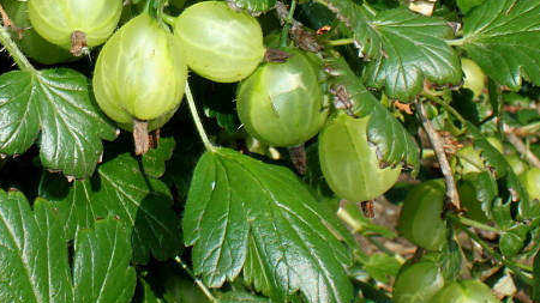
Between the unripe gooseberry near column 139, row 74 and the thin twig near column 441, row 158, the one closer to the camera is the unripe gooseberry.
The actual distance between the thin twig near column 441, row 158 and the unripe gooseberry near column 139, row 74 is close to 62 millimeters.
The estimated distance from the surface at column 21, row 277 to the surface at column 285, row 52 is 59 millimeters.
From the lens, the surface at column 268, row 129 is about 224 millimeters away.
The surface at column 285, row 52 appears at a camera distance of 223 millimeters.
